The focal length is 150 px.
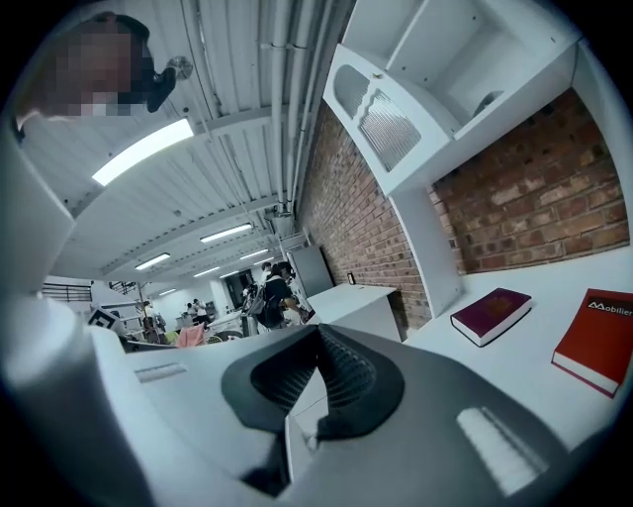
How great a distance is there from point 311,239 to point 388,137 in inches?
107.17

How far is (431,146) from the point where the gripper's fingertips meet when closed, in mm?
467

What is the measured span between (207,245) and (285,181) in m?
2.939

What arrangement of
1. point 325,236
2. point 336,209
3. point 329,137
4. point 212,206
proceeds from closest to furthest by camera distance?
point 329,137 → point 336,209 → point 325,236 → point 212,206

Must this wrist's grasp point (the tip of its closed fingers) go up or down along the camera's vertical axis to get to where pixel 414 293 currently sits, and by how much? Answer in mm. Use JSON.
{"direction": "down", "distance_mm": 227}

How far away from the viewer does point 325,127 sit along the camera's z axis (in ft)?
3.820

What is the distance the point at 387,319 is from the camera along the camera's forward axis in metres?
1.007

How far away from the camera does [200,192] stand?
1.991m

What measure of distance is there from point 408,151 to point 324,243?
201.6 centimetres

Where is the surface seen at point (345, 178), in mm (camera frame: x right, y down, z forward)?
(225, -648, 1231)

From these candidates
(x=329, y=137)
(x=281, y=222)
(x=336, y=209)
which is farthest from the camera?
(x=281, y=222)

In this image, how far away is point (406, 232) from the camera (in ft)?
1.636

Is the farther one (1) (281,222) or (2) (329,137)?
(1) (281,222)

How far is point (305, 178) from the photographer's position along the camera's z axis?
7.213ft

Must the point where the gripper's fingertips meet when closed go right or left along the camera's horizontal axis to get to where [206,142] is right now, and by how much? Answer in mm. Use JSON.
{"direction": "left", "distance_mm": 1318}

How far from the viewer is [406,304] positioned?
1014 mm

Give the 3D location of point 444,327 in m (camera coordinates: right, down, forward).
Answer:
(0.418, 0.251, 0.388)

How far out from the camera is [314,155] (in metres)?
1.632

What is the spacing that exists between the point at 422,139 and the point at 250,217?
364.7 centimetres

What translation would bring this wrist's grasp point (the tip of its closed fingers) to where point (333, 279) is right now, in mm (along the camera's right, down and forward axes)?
(246, 416, 2456)

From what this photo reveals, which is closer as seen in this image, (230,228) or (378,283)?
(378,283)

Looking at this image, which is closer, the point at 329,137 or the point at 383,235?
the point at 383,235

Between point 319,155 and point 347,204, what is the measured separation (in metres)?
0.688

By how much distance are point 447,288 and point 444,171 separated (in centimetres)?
45.7

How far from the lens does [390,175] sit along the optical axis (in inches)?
17.79

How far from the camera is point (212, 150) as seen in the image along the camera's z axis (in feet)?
4.613

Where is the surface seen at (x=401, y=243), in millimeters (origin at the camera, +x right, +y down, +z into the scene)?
(528, -62, 908)
